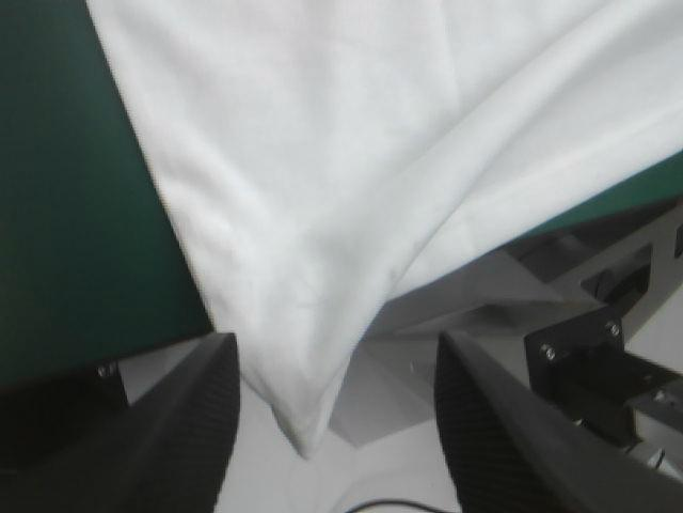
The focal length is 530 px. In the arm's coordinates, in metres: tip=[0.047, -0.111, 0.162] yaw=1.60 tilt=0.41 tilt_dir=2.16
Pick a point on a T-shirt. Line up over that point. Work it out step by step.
T-shirt: at (321, 214)
Spot straight below the gripper: (263, 284)
Gap right in the picture ≈ 0.026 m
Gap up in the picture ≈ 0.024 m
Picture right, in the arm's axes = (cos(yaw), sin(yaw)) = (cos(1.60), sin(1.60)) = (-0.029, 1.000)
Picture up, in the arm's axes = (-sin(yaw), cos(yaw)) = (-1.000, -0.029)
Move = gap right × picture right + gap up × picture up = 0.026 × (-0.029, 1.000) + 0.024 × (-1.000, -0.029) = (-0.025, 0.025) m
Target = tip + move = (0.047, -0.111) + (-0.025, 0.025) = (0.022, -0.086) m
Length of the move = √((-0.025)² + 0.025²) = 0.035 m
Lined up to begin with (within 0.02 m)? 0.035 ≥ 0.02, so no
